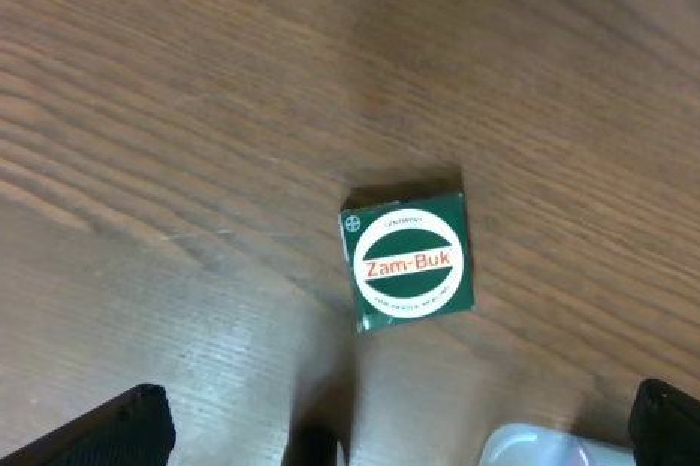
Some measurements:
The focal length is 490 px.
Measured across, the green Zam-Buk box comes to 62 mm.
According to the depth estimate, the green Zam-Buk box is 249 mm from the camera.
